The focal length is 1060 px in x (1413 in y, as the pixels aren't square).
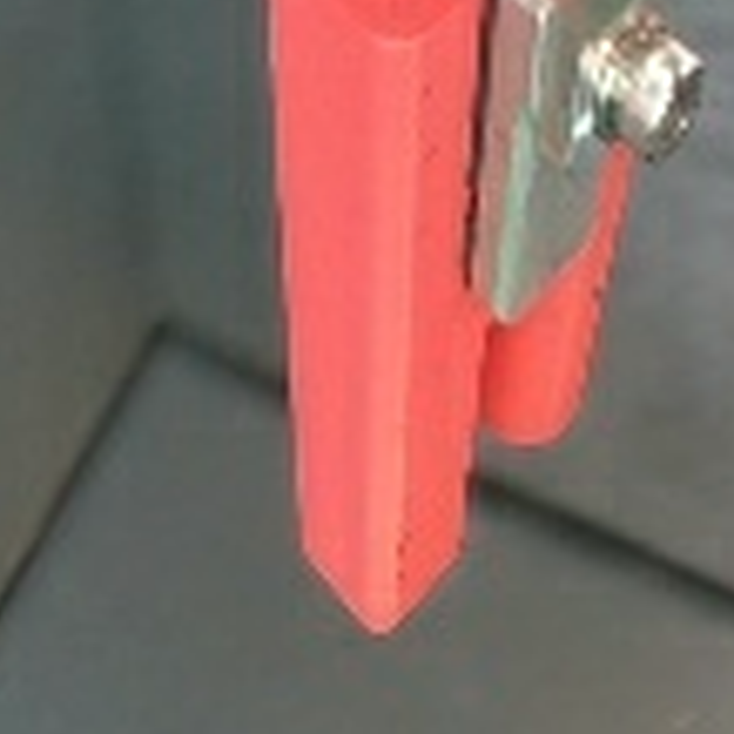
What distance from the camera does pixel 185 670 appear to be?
423 mm

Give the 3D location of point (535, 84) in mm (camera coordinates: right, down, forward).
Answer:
(19, -24, 121)

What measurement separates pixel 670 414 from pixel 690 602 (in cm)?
6.0

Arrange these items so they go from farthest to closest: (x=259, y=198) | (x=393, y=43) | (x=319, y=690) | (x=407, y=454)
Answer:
(x=259, y=198) > (x=319, y=690) > (x=407, y=454) > (x=393, y=43)

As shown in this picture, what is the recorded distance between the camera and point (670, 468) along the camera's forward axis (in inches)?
16.98

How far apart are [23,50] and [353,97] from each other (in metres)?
0.381

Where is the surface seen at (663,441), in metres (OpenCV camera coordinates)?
(0.122, 0.023, 0.432)

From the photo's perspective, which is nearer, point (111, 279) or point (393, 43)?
point (393, 43)

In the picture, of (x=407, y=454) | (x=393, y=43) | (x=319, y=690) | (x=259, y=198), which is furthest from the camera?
(x=259, y=198)

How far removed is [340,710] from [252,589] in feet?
0.182

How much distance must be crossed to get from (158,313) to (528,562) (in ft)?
0.633

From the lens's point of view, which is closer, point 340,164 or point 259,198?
point 340,164

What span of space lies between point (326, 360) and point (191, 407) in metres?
0.331

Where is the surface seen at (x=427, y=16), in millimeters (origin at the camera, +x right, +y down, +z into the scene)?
(7, -30, 120)

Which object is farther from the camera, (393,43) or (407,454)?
(407,454)

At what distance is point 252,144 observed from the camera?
1.573 ft

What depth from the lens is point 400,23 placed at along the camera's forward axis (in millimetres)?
120

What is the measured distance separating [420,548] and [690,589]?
285mm

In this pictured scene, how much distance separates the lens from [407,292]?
142 millimetres

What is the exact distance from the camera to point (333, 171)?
0.136 meters

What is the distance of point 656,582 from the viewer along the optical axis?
1.445 feet

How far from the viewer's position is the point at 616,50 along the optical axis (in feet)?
0.384

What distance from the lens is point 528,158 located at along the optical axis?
5.13 inches
